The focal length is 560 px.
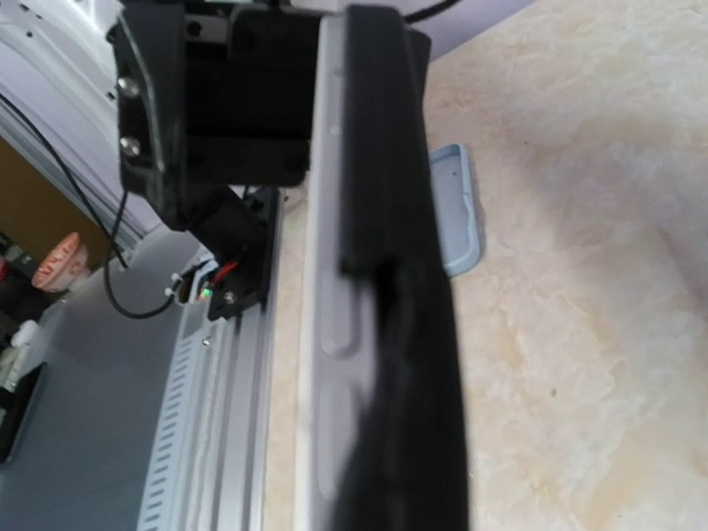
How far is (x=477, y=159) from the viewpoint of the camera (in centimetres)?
46.8

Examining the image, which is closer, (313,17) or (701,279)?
(313,17)

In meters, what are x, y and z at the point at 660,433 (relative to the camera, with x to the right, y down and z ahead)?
(0.146, 0.078, 0.237)

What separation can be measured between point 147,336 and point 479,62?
475 millimetres

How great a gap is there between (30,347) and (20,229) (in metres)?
0.878

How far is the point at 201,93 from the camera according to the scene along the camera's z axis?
196mm

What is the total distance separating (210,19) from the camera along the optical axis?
186mm

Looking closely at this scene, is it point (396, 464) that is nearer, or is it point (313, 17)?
point (396, 464)

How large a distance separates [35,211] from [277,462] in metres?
1.491

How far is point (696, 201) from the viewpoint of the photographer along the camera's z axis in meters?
0.307

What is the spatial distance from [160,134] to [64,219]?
5.420ft

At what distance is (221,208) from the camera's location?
1.807ft

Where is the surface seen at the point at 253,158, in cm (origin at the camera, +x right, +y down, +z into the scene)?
(-3.6, -4.1, 21.0)

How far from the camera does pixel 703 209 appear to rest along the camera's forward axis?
0.985 ft

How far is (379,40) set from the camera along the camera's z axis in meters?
0.091

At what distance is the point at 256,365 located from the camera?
458 mm

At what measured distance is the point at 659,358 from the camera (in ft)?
0.858

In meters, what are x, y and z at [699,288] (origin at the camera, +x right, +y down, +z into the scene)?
(0.187, 0.012, 0.272)

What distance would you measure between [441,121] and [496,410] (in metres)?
0.332

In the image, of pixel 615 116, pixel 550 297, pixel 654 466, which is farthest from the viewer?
pixel 615 116

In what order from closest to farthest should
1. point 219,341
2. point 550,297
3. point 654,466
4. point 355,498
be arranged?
1. point 355,498
2. point 654,466
3. point 550,297
4. point 219,341

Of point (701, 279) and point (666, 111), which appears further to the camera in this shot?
point (666, 111)

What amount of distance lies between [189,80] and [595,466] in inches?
9.61
